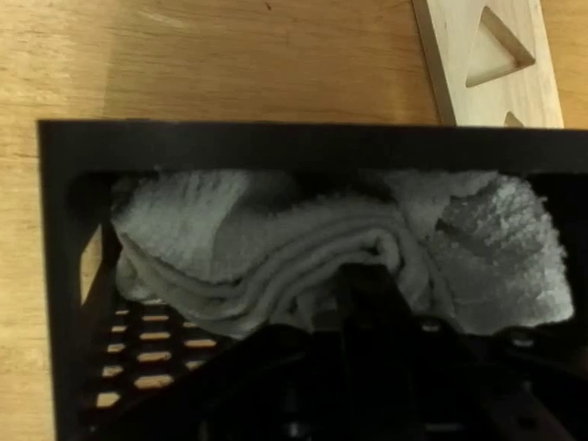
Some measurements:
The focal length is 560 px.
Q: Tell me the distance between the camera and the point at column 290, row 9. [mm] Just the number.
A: 243
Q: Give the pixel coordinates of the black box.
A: column 308, row 146
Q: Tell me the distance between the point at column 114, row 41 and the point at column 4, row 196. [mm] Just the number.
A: 80
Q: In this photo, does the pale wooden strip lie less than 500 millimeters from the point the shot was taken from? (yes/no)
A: yes
